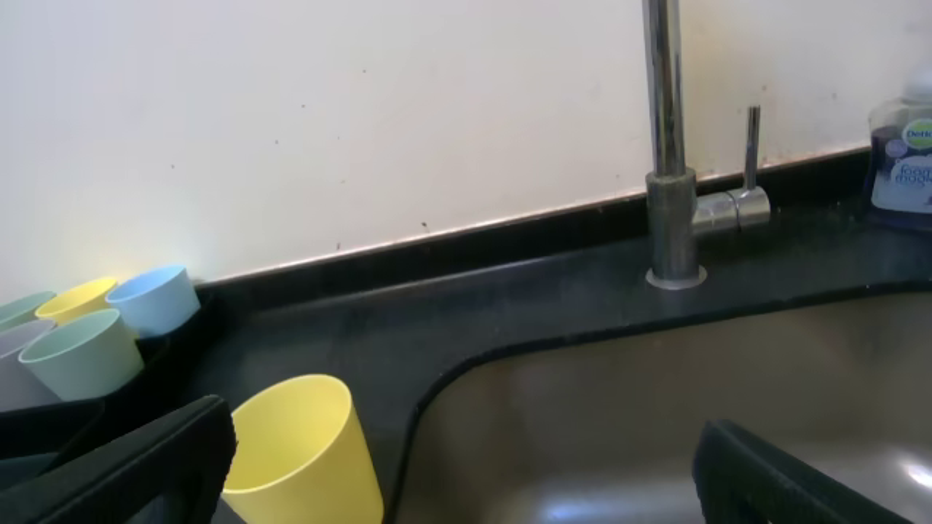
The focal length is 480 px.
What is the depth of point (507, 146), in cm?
45.8
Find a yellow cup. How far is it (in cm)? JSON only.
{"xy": [82, 300], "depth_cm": 51.1}
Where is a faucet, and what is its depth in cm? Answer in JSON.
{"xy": [688, 217], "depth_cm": 36.6}
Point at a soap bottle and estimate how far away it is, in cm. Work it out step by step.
Pixel: (897, 188)
Edges: (897, 98), (897, 226)
Span in the image = 226 − 98 = 128 px
Physical span ≈ 10.3 cm
Distance = focal length × physical span / span in the image = 480 × 10.3 / 128 = 38.6 cm
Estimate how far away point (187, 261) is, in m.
0.533
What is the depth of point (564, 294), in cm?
42.0
